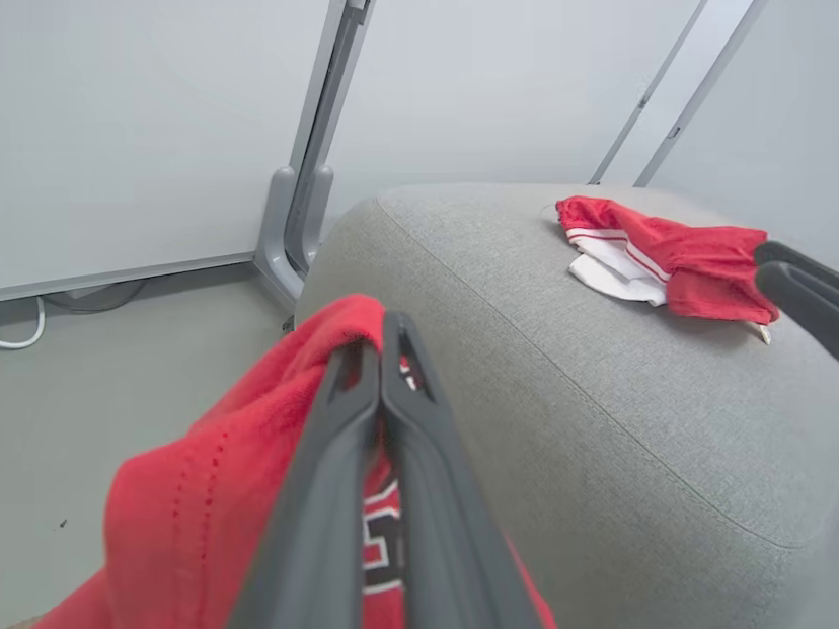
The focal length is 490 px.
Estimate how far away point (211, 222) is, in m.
0.74
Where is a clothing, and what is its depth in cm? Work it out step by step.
Location: (652, 259)
Edges: (658, 305), (675, 221)
Span in pixels = sqrt((675 - 658)^2 + (305 - 221)^2) = 86 px
Physical span ≈ 8.3 cm
Distance = focal length * physical span / span in pixels = 490 * 8.3 / 86 = 47.3 cm
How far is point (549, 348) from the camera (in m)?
0.41
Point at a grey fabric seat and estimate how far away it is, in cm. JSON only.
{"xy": [661, 431], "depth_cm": 36.6}
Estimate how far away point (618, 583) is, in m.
0.35
